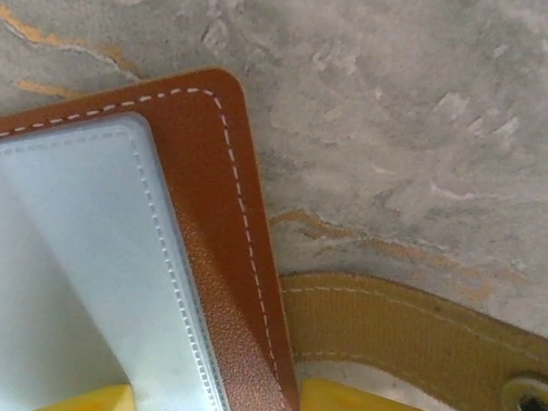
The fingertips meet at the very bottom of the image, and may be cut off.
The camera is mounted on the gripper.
With respect to the fingers, the strap at (466, 357) is located on the right.
